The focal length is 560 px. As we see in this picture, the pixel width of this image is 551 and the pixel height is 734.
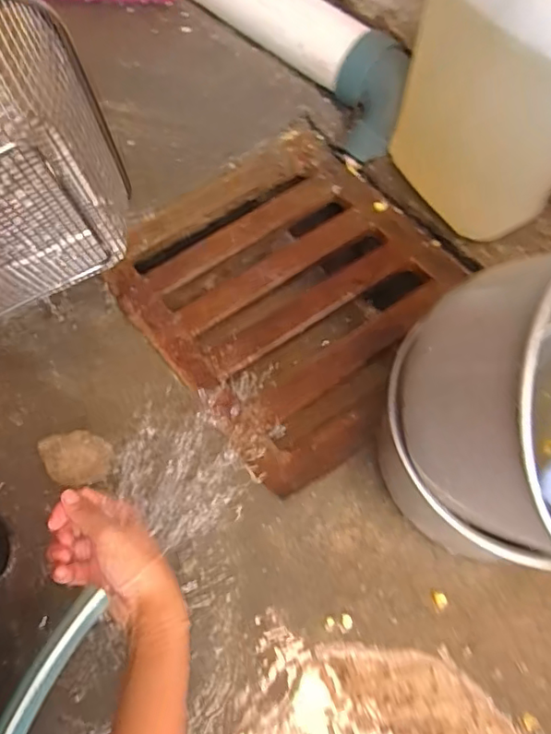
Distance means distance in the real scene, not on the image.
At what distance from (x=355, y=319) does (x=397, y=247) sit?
11.2cm

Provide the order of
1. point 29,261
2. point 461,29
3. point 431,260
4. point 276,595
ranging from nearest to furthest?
1. point 29,261
2. point 276,595
3. point 461,29
4. point 431,260

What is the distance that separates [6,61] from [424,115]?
49.5 centimetres

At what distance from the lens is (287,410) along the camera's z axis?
622 mm

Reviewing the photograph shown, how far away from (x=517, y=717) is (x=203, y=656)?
26.8 cm

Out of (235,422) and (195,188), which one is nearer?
(235,422)

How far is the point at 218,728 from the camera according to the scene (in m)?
0.451

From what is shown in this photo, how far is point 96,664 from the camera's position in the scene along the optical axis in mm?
469

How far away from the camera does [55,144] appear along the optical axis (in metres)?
0.327

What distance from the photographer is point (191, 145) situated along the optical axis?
76.7cm

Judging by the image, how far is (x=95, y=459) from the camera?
55.5 centimetres

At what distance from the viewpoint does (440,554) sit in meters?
0.515

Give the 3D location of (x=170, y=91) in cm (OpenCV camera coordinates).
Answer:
(-15.3, -39.3, 82.4)

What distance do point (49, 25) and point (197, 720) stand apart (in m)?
0.510

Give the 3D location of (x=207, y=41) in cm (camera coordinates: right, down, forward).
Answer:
(-10.3, -47.7, 85.5)

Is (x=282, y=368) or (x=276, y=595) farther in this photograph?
(x=282, y=368)

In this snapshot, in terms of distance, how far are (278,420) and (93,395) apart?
0.201 meters

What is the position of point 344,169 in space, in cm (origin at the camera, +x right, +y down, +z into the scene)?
(9.1, -26.4, 78.1)

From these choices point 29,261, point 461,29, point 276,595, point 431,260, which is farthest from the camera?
point 431,260

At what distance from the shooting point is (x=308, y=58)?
79.7cm

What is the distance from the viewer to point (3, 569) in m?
0.491

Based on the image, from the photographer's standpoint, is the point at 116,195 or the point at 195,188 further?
the point at 195,188

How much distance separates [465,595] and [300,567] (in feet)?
0.490
